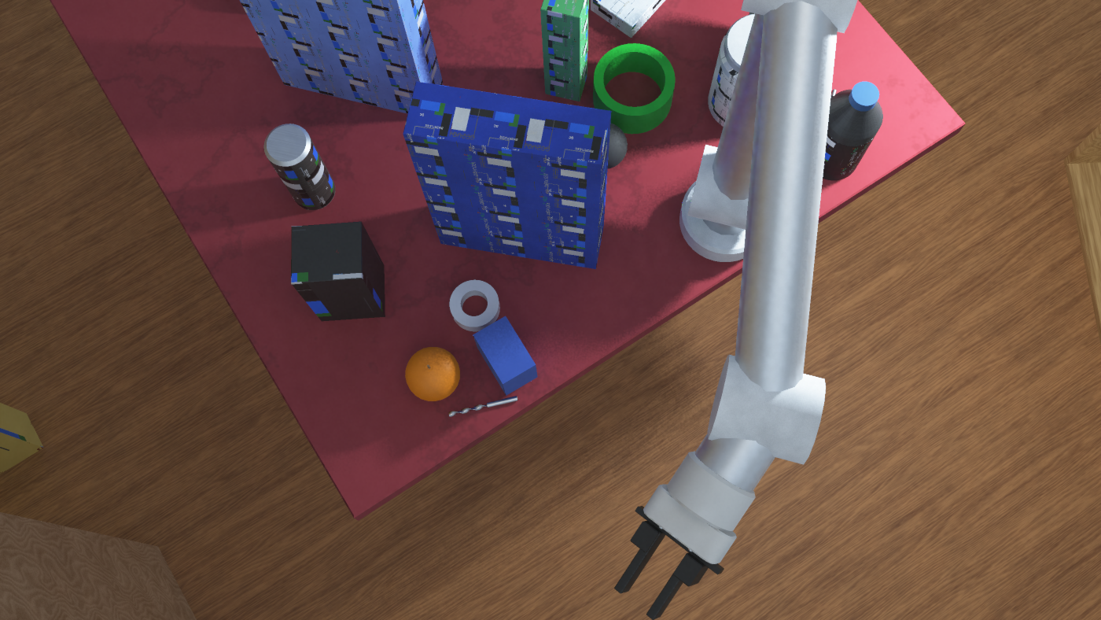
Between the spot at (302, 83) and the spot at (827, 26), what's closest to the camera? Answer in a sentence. Comparing the spot at (302, 83) with the spot at (827, 26), the nearer to the camera is the spot at (827, 26).
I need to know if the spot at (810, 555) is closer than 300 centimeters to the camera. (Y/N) Y.
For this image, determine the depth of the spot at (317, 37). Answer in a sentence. The depth of the spot at (317, 37) is 119.9 centimeters.
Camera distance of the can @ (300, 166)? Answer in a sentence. In camera coordinates, the can @ (300, 166) has a depth of 117.6 centimeters.
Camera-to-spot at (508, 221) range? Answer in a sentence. Along the camera's viewing axis, the spot at (508, 221) is 116.2 centimeters out.
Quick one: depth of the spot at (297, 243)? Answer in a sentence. In this image, the depth of the spot at (297, 243) is roughly 112.7 centimeters.
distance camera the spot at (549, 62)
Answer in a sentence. The z-distance from the camera to the spot at (549, 62) is 125.5 centimeters.
